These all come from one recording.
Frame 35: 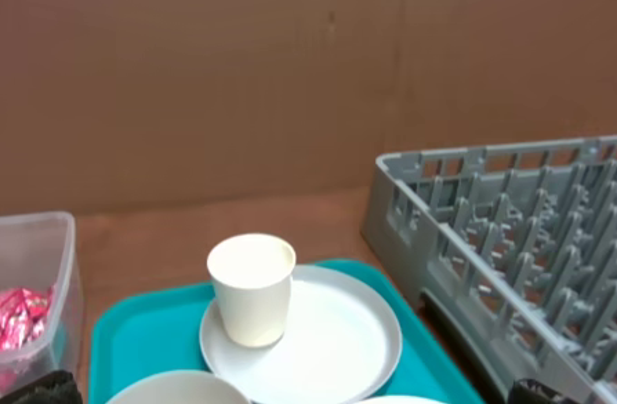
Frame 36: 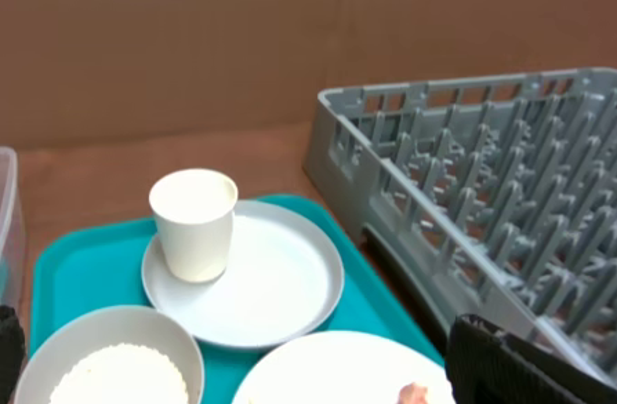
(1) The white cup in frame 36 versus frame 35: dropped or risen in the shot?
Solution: risen
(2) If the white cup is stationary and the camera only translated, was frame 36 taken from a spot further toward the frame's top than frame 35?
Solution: no
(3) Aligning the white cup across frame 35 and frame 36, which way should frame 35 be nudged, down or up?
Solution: up
